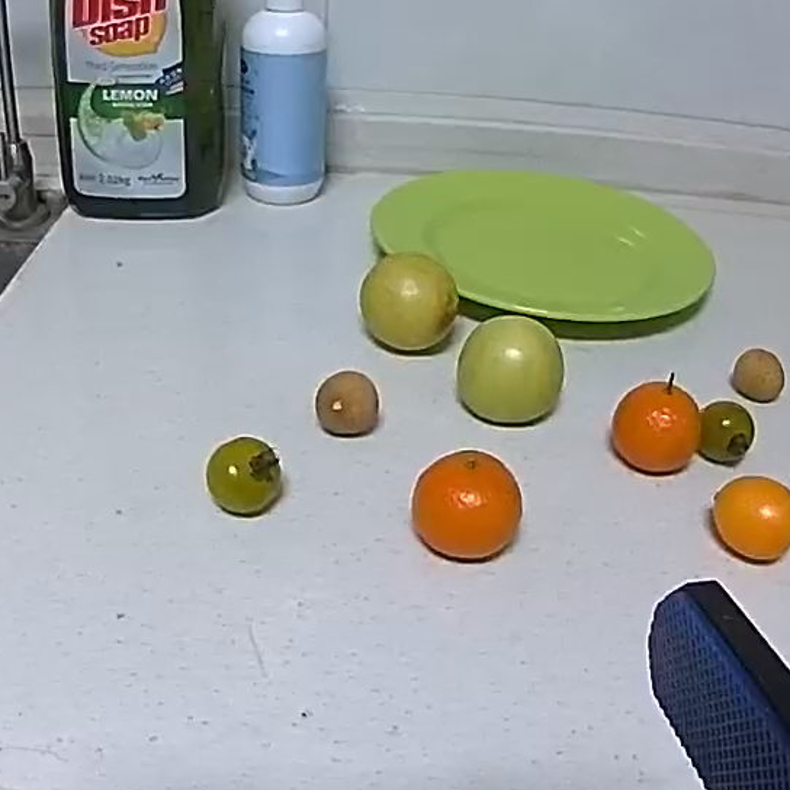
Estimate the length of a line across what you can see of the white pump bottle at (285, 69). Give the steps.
Actual size ≈ 6.0 cm
Edges: (238, 69), (327, 69)
Size in the image = 327 - 238 = 89 px
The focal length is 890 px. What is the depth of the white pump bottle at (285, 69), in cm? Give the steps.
Distance = focal length · actual size / size in the image = 890 · 6.0 / 89 = 60.0 cm
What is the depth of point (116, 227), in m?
0.596
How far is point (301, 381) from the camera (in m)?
0.434
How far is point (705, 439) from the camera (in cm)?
37.0
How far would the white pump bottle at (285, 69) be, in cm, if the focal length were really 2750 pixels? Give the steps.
Distance = focal length · actual size / size in the image = 2750 · 6.0 / 89 = 185.4 cm
